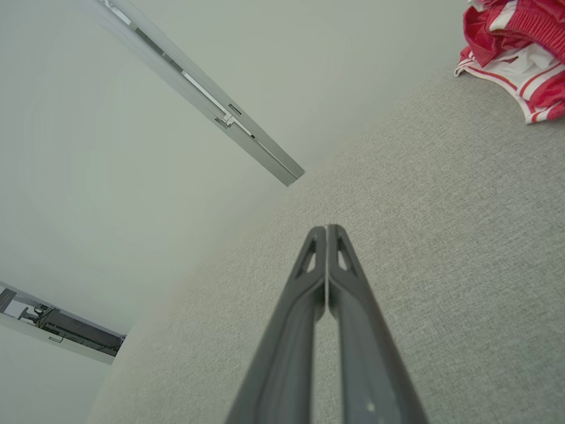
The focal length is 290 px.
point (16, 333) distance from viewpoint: 90 cm
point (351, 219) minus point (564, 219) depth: 14 cm
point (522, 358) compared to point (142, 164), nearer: point (522, 358)
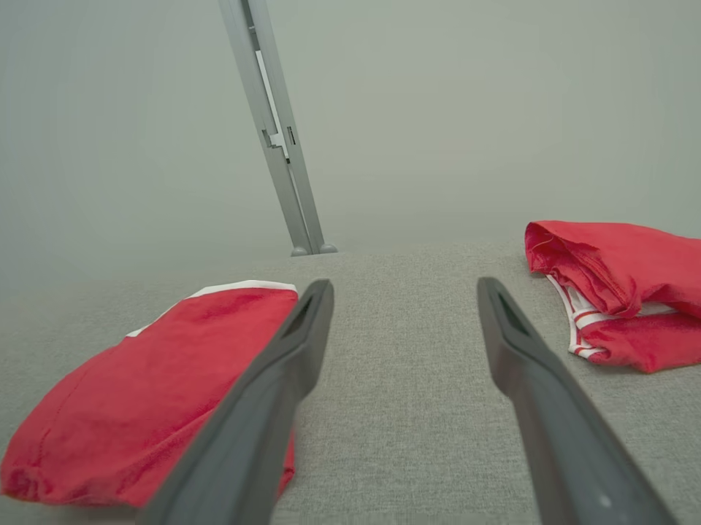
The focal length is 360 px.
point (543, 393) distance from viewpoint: 7 cm
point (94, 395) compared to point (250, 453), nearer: point (250, 453)
